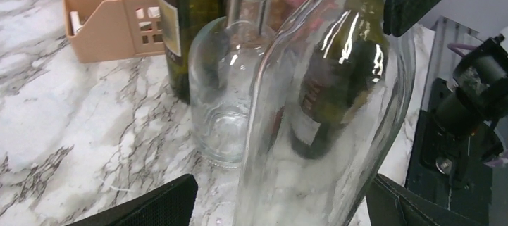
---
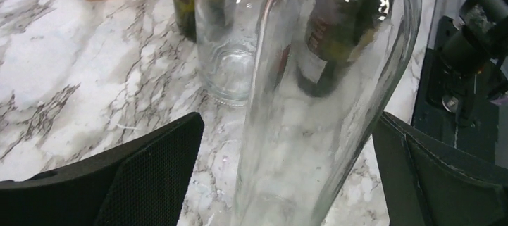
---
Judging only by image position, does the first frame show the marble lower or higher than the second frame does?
lower
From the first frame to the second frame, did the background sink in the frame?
no
